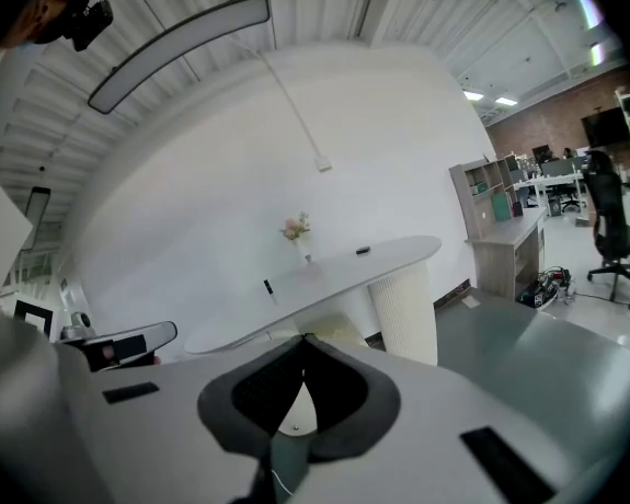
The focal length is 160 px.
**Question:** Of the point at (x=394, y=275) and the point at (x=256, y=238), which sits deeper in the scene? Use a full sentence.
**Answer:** Between the point at (x=394, y=275) and the point at (x=256, y=238), the more distant from the lens is the point at (x=256, y=238).

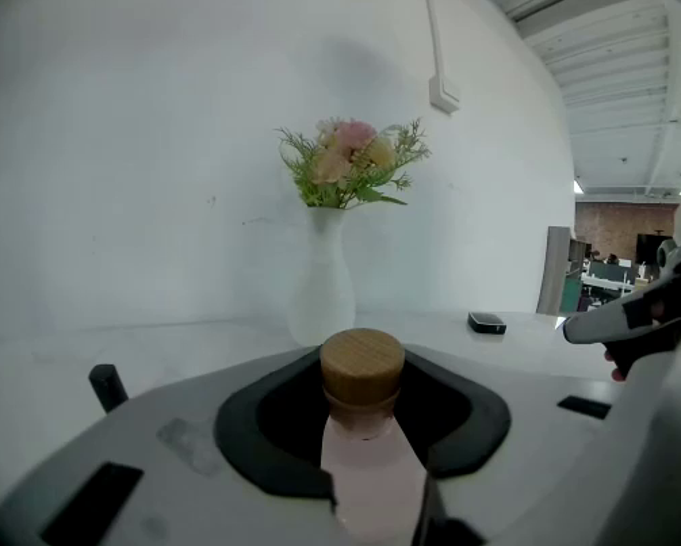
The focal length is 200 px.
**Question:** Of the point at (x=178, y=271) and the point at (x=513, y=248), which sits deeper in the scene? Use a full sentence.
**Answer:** Between the point at (x=178, y=271) and the point at (x=513, y=248), the more distant from the lens is the point at (x=513, y=248).

